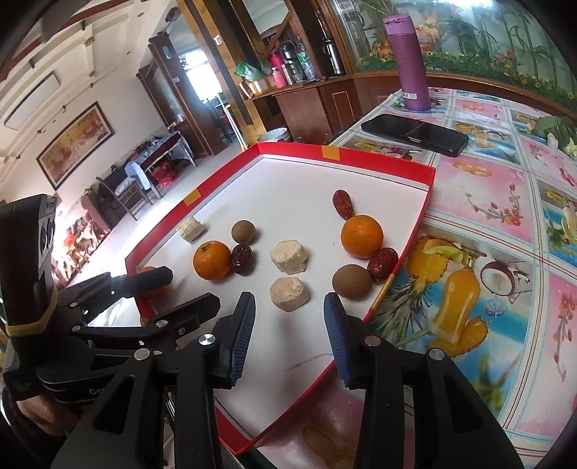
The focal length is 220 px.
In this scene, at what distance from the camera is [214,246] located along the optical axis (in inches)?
7.02

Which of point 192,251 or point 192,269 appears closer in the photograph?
point 192,269

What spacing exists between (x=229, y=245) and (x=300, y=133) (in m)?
1.63

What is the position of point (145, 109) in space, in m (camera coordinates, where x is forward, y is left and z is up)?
(3.427, 3.044, 2.841)

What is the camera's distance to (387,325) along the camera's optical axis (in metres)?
0.12

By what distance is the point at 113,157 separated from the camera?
10.960ft

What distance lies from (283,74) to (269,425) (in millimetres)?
1896

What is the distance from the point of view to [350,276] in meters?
0.14

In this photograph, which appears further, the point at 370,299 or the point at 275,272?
the point at 275,272

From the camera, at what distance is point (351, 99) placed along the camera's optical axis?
3.921 feet

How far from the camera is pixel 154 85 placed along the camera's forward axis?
3165 millimetres

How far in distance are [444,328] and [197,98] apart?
3920mm

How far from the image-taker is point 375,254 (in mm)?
143

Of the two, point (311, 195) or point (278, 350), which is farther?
point (311, 195)

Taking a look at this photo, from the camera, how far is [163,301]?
0.641 feet

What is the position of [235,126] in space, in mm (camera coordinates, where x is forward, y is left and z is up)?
(2070, 537, 1199)

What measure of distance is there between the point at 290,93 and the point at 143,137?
4025mm

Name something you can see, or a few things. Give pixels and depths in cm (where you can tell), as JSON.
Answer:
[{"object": "pale chunk", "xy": [289, 293], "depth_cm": 14.7}, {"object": "red-rimmed white tray", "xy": [430, 181]}, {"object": "brown fruit", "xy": [351, 280], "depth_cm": 13.4}]
